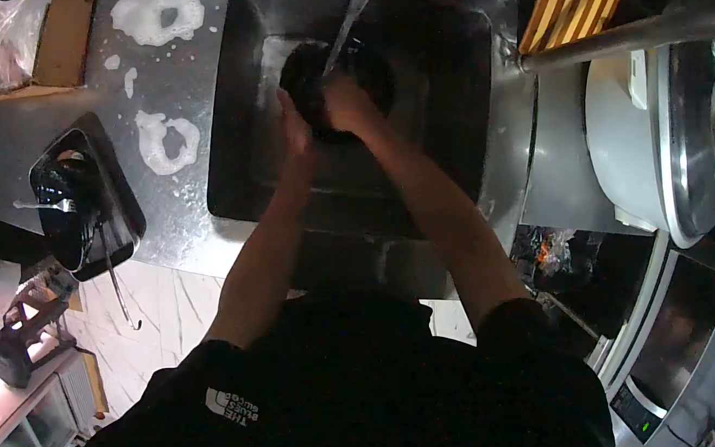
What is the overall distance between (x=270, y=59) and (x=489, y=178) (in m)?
0.594

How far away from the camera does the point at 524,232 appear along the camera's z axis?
3.141ft

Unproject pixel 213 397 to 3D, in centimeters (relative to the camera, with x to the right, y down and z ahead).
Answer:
(-10.6, 14.5, 22.4)

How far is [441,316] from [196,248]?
17.88 inches

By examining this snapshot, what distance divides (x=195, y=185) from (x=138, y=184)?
0.111 meters

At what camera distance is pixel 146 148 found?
0.460 metres

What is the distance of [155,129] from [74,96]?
204mm

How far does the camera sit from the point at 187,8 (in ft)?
1.324

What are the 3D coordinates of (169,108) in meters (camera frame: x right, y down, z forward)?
(-0.300, -0.184, 0.451)

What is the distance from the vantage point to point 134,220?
1.584 feet

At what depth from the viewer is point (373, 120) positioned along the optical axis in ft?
1.639

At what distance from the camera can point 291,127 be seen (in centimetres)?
49.4

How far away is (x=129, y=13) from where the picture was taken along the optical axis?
1.266ft

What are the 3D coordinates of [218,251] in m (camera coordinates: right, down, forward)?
(-0.230, 0.052, 0.526)

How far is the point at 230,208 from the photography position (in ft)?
2.612

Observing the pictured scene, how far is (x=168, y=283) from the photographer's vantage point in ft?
4.434
